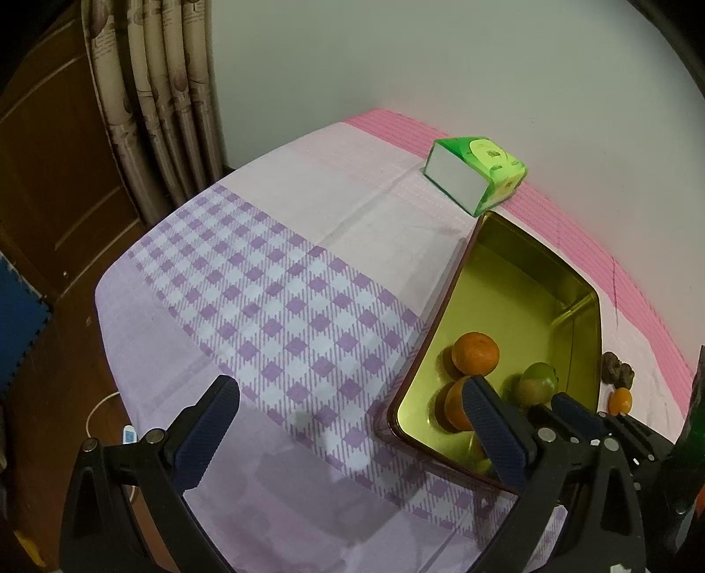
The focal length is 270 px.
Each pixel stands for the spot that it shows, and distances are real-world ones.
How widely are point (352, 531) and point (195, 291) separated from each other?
0.230 meters

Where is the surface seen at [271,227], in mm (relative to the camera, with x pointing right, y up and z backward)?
(-79, 73, -257)

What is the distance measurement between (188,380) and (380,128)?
1.535 ft

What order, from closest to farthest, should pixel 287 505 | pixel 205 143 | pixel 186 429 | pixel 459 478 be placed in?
pixel 186 429
pixel 287 505
pixel 459 478
pixel 205 143

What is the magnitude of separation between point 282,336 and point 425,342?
0.106 m

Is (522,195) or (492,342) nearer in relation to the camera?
(492,342)

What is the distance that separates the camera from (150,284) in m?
0.207

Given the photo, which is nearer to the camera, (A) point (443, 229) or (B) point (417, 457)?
(B) point (417, 457)

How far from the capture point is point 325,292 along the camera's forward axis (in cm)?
22.6

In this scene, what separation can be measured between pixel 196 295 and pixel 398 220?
21.8cm

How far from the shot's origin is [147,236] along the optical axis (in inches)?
9.20

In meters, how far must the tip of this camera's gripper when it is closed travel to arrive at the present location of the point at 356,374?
0.068

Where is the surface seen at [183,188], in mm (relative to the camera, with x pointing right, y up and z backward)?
(-658, 439, -858)

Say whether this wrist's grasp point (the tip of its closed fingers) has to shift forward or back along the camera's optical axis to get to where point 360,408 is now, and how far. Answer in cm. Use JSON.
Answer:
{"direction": "forward", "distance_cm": 5.4}

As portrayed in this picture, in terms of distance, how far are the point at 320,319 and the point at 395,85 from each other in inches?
19.85

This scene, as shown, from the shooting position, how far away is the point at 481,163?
272mm

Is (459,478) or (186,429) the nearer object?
(186,429)

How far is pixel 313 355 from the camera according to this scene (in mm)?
198

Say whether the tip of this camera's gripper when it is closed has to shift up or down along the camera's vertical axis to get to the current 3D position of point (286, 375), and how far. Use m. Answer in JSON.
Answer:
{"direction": "down", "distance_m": 0.020}

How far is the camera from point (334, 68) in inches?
17.48

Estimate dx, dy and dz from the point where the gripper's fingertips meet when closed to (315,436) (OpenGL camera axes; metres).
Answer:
(-0.024, -0.059, -0.040)

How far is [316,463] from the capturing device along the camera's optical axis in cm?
16.2

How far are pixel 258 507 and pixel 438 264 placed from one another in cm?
26.2

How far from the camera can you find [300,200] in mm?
281

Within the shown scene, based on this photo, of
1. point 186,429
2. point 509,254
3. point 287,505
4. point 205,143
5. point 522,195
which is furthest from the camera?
point 205,143

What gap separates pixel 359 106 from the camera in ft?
1.634

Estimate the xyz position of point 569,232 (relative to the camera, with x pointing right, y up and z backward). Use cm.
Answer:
(37.9, 11.7, -34.9)
